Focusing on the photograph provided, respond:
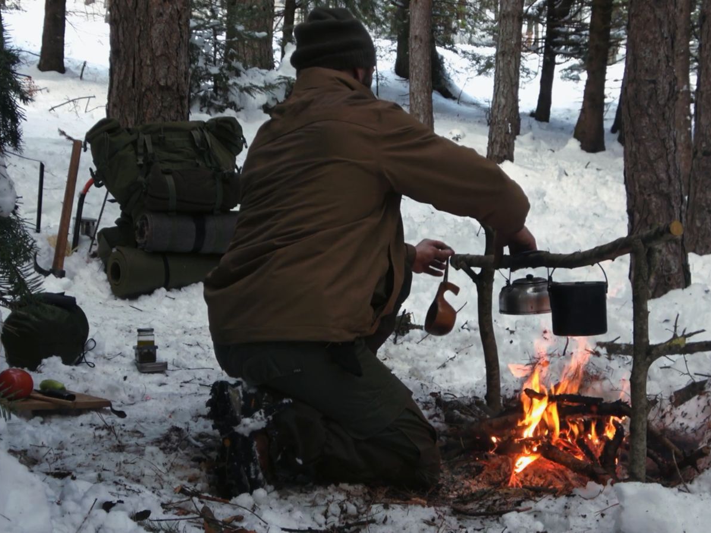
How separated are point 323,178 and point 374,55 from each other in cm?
74

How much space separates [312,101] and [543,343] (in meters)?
2.57

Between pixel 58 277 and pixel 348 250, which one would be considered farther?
pixel 58 277

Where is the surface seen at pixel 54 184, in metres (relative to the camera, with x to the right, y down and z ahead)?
(-3.58, -0.97, 8.95)

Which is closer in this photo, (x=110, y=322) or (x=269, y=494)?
(x=269, y=494)

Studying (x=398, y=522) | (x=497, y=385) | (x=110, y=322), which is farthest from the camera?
(x=110, y=322)

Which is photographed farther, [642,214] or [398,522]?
[642,214]

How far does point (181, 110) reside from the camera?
23.8 ft

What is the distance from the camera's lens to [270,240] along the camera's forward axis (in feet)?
9.93

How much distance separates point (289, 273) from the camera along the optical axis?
115 inches

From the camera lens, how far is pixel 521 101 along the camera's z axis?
31563 mm

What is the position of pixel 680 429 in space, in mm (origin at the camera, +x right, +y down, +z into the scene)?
(1602, 806, 3690)

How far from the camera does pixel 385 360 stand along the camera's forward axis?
517 cm

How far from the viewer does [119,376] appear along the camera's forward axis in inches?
177

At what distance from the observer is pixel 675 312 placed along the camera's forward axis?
5924mm

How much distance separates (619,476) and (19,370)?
277 centimetres

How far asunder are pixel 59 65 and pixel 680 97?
44.2 feet

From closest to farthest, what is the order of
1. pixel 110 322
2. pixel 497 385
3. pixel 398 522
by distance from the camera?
pixel 398 522
pixel 497 385
pixel 110 322

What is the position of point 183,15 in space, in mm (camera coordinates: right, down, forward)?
(-1625, -2369, 7101)

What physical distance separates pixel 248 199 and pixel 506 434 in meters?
1.63

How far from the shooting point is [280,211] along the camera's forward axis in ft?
10.0

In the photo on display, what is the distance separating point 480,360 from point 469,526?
2.32 m

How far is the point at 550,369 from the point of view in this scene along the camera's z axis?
434 cm
